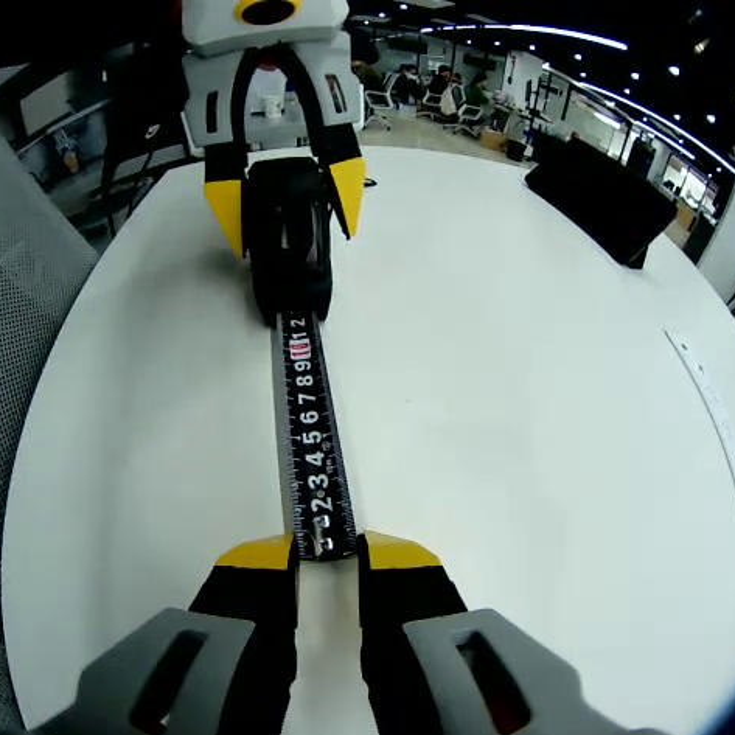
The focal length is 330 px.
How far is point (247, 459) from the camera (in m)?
0.15
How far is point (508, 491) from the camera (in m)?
0.13
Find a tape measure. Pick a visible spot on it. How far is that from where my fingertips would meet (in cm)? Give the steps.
Where the fingertips would meet: pixel (328, 532), depth ~ 12.5 cm
Tape measure: pixel (314, 474), depth ~ 13.2 cm
Ahead = object depth - fingertip depth = 13.2 - 12.5 = 0.7 cm
Right of the fingertips ~ -0.6 cm
Down from the fingertips ~ -2.3 cm
Straight-line distance = sqrt(ahead**2 + right**2 + down**2) = sqrt(0.7**2 + (-0.6)**2 + (-2.3)**2) = 2.5 cm
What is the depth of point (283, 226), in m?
0.15
